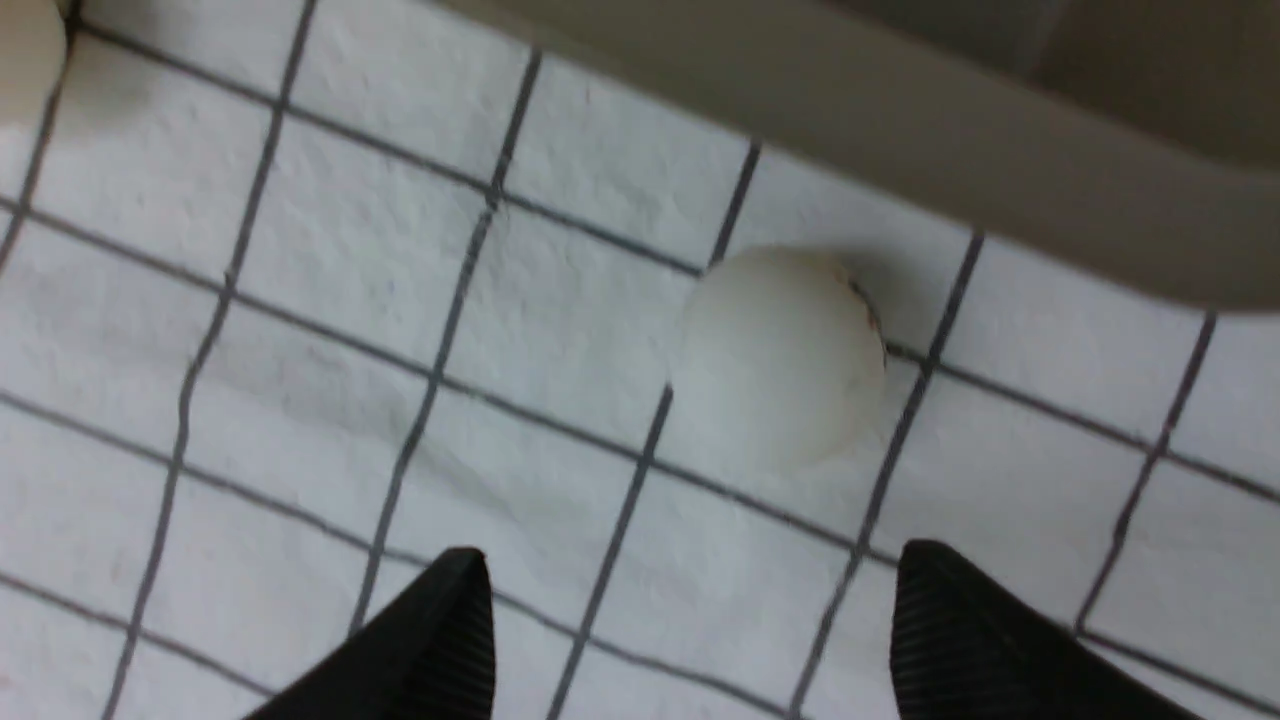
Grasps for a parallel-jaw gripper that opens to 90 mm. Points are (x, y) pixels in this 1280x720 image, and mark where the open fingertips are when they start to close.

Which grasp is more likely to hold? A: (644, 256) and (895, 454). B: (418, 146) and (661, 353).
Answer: A

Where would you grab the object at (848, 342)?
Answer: [[639, 430], [907, 273]]

